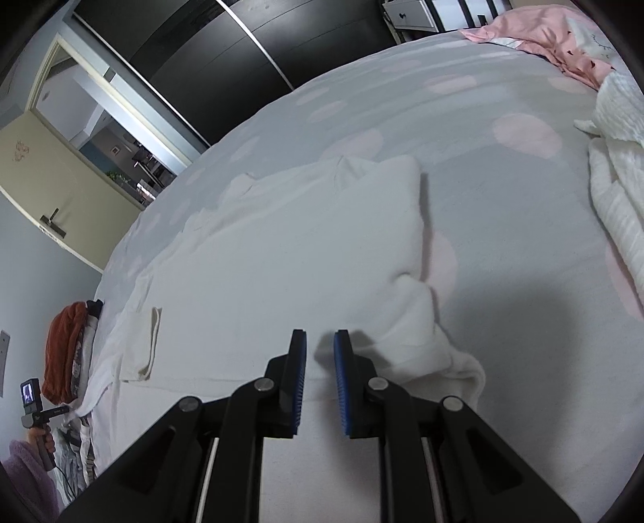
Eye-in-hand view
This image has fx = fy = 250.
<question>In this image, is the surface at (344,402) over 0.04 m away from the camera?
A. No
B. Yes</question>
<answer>B</answer>
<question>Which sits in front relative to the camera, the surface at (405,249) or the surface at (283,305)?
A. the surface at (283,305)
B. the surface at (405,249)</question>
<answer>B</answer>
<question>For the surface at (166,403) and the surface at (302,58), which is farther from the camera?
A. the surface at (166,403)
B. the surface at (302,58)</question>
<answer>B</answer>
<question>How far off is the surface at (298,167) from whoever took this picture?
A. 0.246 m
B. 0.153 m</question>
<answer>A</answer>
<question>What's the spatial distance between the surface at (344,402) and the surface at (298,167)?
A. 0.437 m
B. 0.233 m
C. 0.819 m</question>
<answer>B</answer>
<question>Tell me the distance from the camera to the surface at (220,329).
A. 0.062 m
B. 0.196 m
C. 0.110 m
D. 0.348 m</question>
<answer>B</answer>
